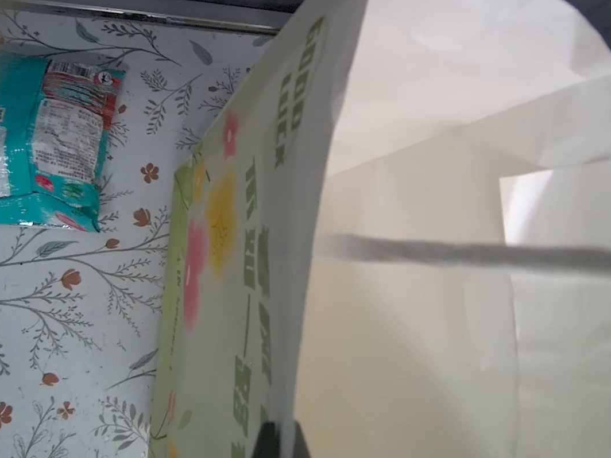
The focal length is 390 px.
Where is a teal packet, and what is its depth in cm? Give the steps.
Pixel: (19, 160)
Opposite edges: (1, 223), (30, 56)
Size in the image = sqrt((30 - 1)^2 + (223 - 56)^2) = 169 px
Actual size ≈ 13.2 cm
Distance from the camera = focal length * actual size / size in the image = 390 * 13.2 / 169 = 30.5 cm
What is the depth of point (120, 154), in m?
0.354
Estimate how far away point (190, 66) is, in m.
0.385
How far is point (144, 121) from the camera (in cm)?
36.5
